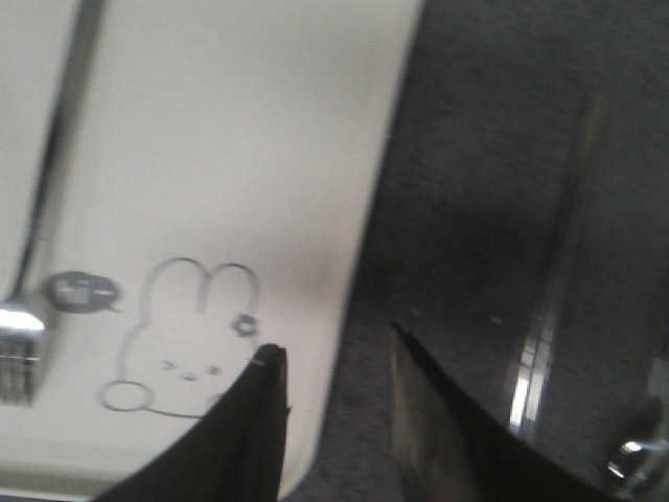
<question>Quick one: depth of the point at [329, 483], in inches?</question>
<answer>9.4in</answer>
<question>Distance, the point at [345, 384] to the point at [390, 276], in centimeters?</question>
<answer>5.4cm</answer>
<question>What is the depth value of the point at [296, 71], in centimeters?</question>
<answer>22.6cm</answer>
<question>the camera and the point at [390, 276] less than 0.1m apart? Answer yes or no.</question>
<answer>no</answer>
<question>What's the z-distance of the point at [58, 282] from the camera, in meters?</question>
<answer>0.221m</answer>
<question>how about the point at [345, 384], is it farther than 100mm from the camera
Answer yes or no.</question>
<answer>yes</answer>
